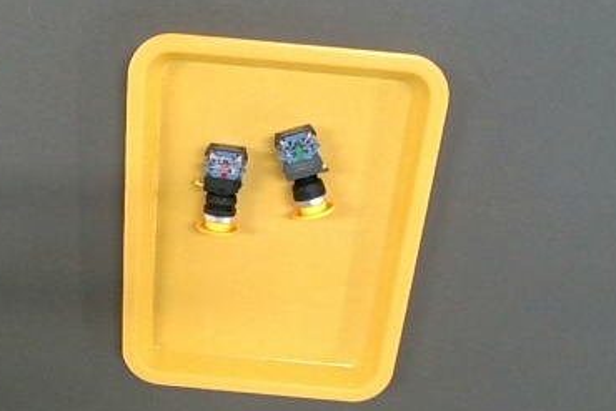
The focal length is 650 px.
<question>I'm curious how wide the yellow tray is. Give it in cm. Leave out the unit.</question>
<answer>26.6</answer>
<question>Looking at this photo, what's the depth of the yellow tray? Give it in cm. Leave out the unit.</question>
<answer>63.7</answer>
